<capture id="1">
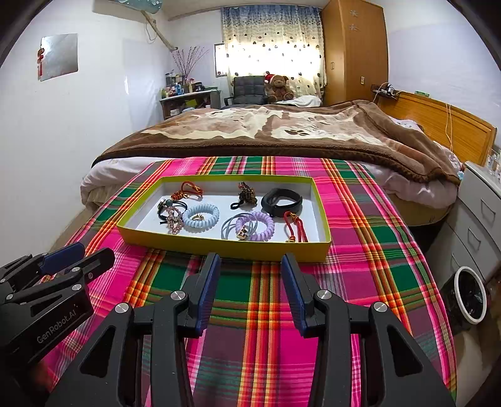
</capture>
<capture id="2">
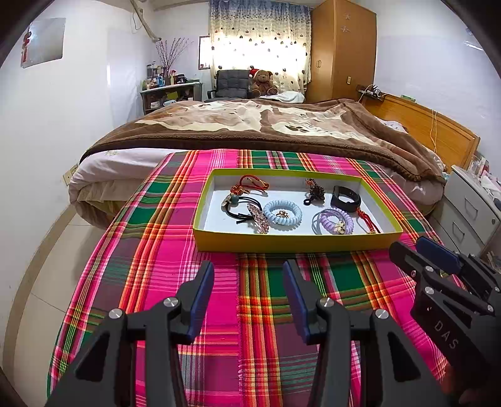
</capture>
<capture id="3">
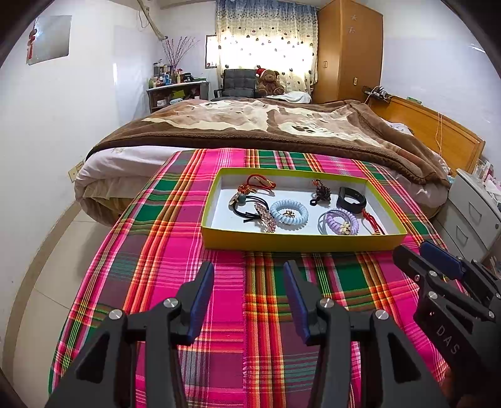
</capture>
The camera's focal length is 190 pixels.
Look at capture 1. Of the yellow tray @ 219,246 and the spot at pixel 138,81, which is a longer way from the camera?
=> The spot at pixel 138,81
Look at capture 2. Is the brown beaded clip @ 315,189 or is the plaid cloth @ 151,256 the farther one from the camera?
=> The brown beaded clip
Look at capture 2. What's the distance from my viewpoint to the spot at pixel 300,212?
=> 0.26 m
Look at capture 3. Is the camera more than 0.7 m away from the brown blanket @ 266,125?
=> Yes
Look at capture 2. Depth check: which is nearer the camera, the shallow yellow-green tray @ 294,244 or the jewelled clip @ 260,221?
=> The shallow yellow-green tray
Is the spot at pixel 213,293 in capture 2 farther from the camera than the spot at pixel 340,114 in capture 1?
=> No
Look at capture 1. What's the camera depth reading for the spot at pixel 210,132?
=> 0.89 m
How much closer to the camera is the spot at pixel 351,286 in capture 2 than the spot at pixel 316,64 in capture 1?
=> 1.73 m
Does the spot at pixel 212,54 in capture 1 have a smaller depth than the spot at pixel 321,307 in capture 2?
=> No
